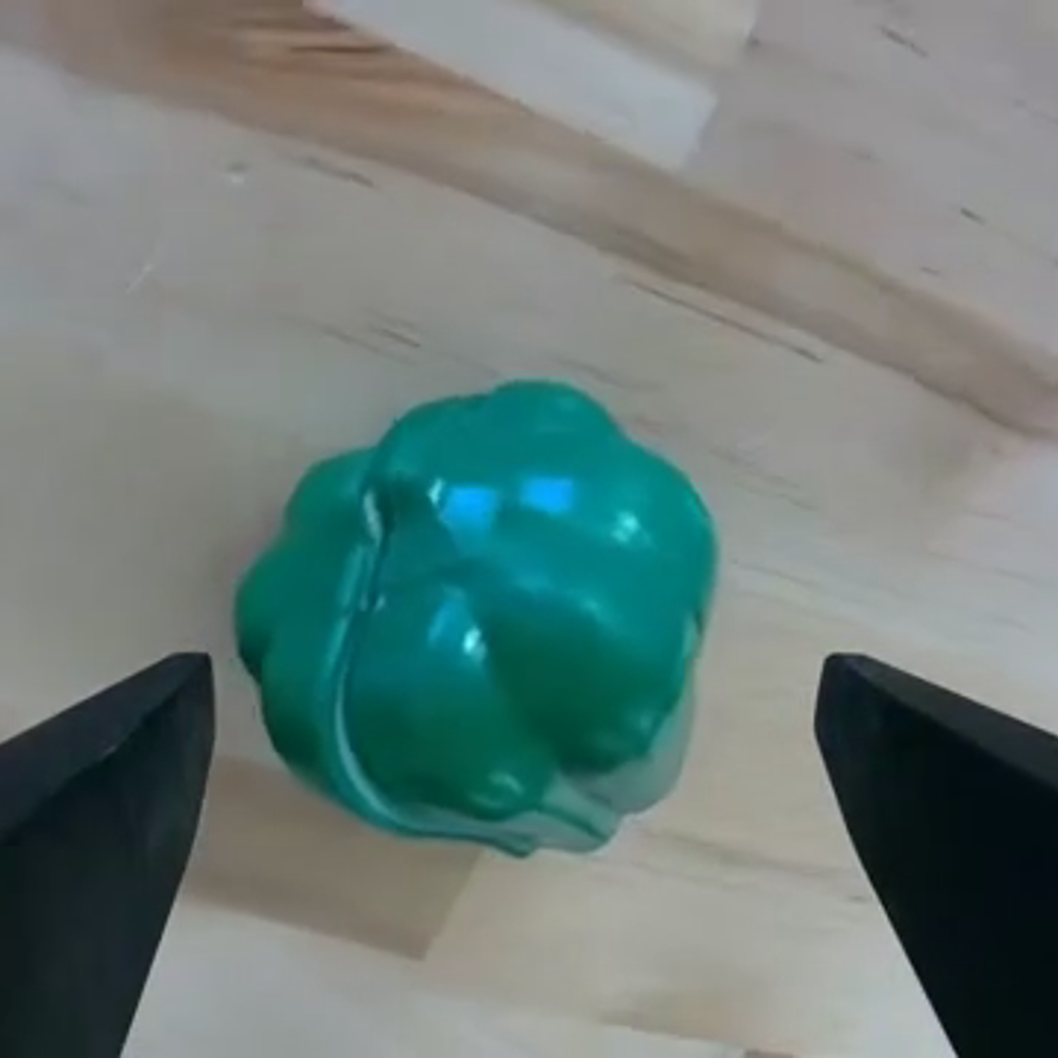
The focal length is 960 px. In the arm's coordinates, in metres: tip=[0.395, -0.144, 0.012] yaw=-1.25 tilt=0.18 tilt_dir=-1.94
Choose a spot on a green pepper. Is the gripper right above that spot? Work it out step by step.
Green pepper: at (480, 615)
Spot straight below the gripper: (539, 704)
Offset right in the image: about -0.010 m
Offset up in the image: about 0.021 m
Image right, in the arm's axes = (cos(yaw), sin(yaw)) = (cos(-1.25), sin(-1.25)) = (0.315, -0.949)
Image up, in the arm's axes = (-sin(yaw), cos(yaw)) = (0.949, 0.315)
Move = offset right * image right + offset up * image up = -0.010 * (0.315, -0.949) + 0.021 * (0.949, 0.315) = (0.017, 0.016) m
Target = tip + move = (0.395, -0.144) + (0.017, 0.016) = (0.412, -0.128) m
Distance to move = sqrt(0.017^2 + 0.016^2) = 0.023 m
Lined up (within 0.02 m)? 0.023 >= 0.02, so no
